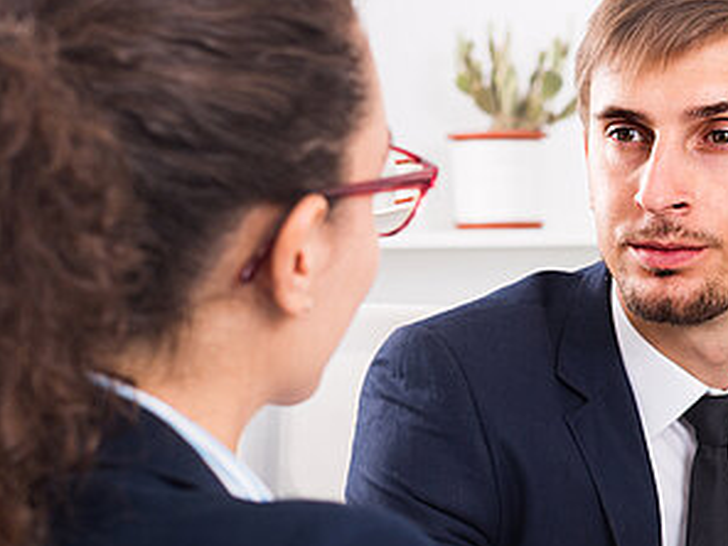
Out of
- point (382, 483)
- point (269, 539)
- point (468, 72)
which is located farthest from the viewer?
point (468, 72)

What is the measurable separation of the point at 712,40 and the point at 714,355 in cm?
30

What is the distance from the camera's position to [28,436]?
801 mm

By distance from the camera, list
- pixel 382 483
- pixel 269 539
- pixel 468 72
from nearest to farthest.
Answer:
pixel 269 539 → pixel 382 483 → pixel 468 72

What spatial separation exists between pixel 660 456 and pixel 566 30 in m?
1.47

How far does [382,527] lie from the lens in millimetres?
799

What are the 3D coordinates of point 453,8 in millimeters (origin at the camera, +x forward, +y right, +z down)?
(3142, 145, -424)

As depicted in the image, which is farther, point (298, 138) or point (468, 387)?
point (468, 387)

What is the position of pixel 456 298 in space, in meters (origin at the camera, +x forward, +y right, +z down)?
(3.12, 0.15, 0.04)

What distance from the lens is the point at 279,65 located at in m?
0.92

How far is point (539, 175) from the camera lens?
2961 mm

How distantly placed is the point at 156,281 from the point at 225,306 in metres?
0.04

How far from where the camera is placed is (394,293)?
3.09 meters

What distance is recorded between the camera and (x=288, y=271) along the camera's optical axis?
94 cm

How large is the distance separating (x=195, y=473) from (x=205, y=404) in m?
0.08

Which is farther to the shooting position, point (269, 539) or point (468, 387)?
point (468, 387)

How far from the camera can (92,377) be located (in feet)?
2.80

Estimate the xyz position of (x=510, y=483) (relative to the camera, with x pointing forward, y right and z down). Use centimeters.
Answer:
(170, 13, 18)

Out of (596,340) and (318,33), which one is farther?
(596,340)

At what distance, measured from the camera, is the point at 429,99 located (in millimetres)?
3143

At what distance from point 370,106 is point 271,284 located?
11cm

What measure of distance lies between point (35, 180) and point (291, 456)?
1.37 metres

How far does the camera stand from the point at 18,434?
80 centimetres
